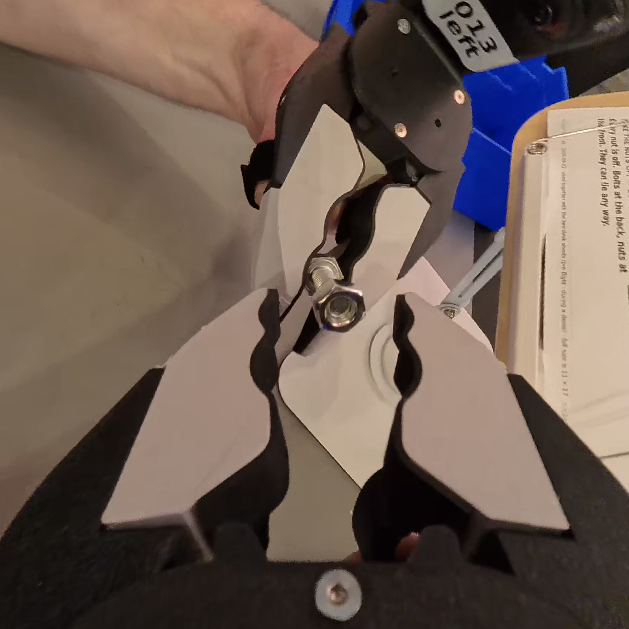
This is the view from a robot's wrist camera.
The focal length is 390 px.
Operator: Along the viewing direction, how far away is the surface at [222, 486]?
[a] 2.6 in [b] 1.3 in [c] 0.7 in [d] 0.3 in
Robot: a
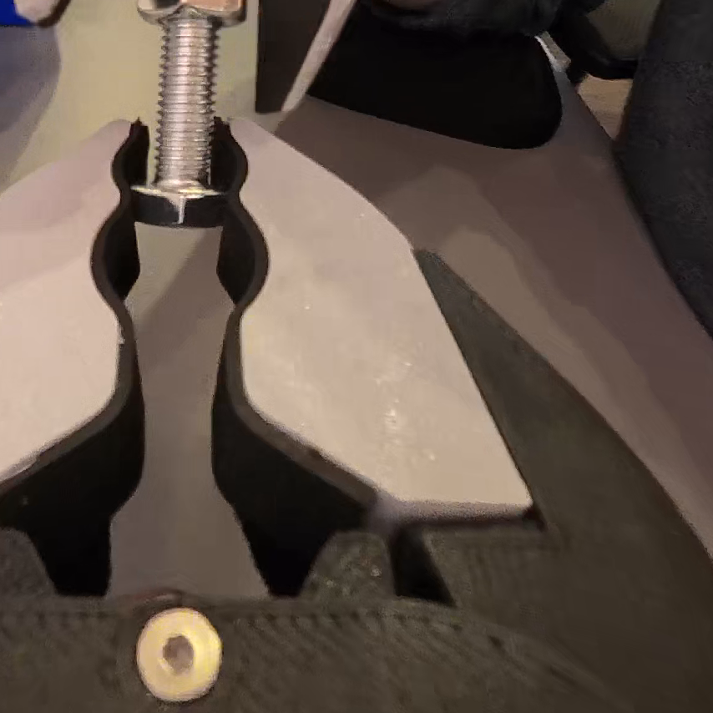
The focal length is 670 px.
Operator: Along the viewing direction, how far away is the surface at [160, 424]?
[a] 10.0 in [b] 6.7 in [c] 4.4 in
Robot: a
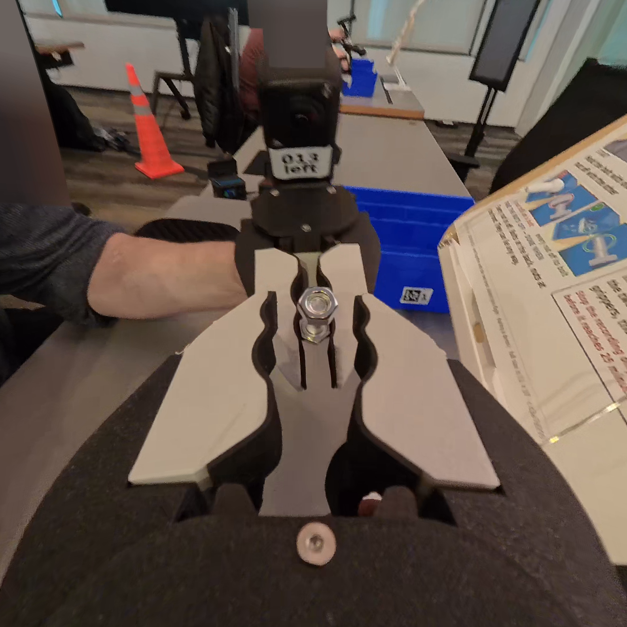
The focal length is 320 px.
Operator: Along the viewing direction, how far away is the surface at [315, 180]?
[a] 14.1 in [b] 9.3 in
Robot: b
